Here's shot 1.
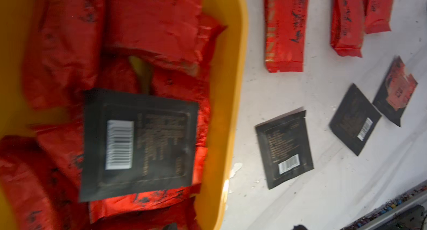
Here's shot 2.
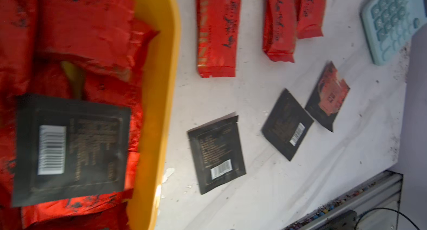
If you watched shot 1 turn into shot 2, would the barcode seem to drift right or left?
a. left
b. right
a

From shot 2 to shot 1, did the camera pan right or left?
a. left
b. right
a

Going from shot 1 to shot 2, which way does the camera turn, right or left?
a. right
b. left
a

